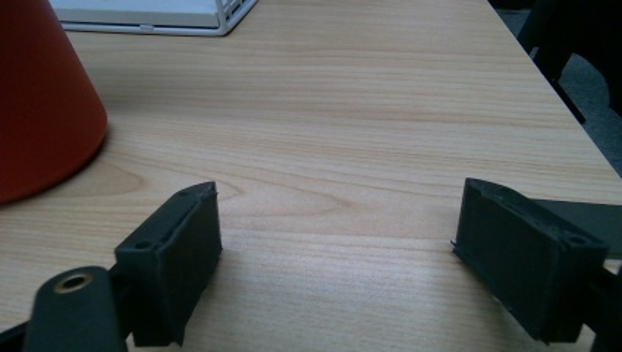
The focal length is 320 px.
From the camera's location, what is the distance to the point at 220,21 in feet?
0.729
